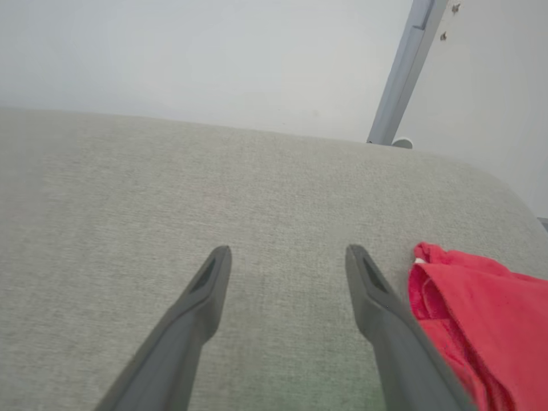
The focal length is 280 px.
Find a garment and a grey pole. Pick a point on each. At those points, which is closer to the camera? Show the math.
Garment: at (533, 330), depth ≈ 14.2 cm
Grey pole: at (401, 73), depth ≈ 46.6 cm
Depths: 14.2 < 46.6
Closer: garment
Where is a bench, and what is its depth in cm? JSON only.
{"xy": [87, 200], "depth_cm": 22.4}
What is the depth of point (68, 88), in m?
0.475
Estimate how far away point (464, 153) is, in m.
0.577
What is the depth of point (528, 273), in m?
0.225
